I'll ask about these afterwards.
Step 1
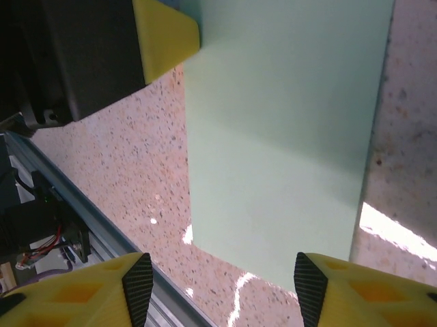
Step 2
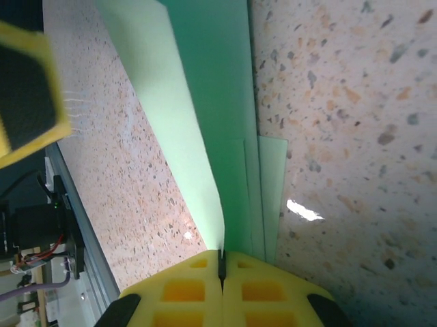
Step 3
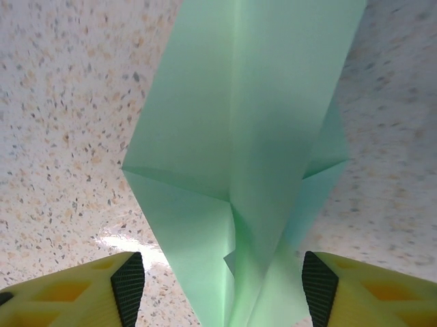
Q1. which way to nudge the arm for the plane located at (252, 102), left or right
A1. right

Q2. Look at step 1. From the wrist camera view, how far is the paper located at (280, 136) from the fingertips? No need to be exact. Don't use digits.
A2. seven centimetres

